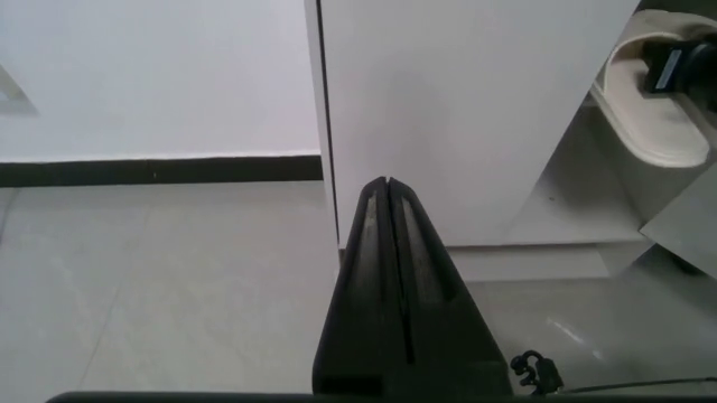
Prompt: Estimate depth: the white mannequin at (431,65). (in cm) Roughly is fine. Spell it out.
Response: White mannequin not found.

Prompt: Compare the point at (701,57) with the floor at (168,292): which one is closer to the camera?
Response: The point at (701,57).

